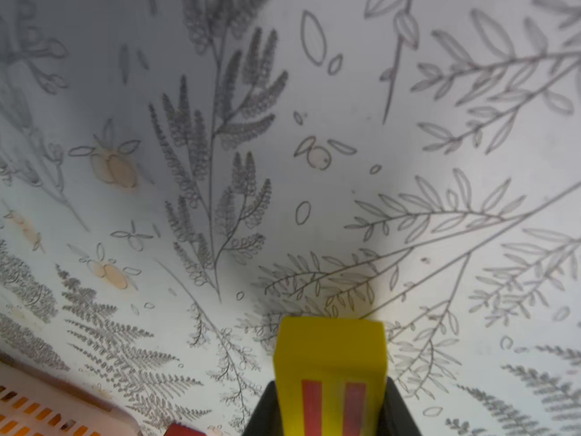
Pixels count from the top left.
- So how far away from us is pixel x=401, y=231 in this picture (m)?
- From the viewpoint of this photo, pixel x=401, y=231 is 0.08m away.
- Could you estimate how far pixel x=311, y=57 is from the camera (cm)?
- Pixel x=311, y=57 has a depth from the camera of 7cm.
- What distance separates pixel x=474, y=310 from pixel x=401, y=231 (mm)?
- The straight-line distance between pixel x=474, y=310 and pixel x=401, y=231 is 32mm.
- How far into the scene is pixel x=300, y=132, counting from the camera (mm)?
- Seen from the camera, pixel x=300, y=132 lies at a depth of 75mm.
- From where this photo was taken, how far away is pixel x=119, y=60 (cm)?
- Pixel x=119, y=60 has a depth from the camera of 9cm.
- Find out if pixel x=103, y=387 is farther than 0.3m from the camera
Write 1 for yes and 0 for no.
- 0
